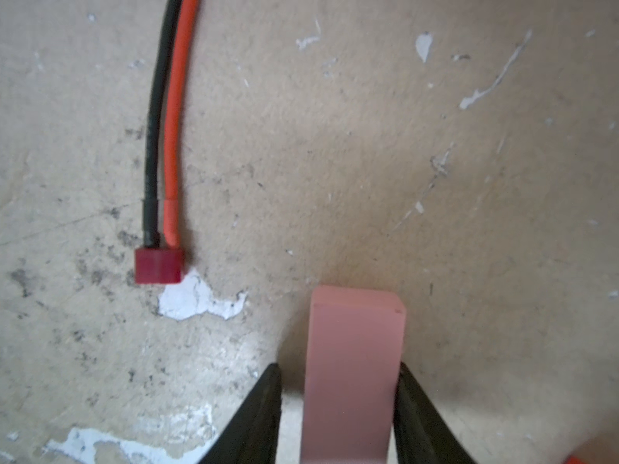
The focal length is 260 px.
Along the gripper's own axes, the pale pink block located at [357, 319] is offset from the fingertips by 0.8 centimetres right, 3.0 centimetres up and 0.3 centimetres back.
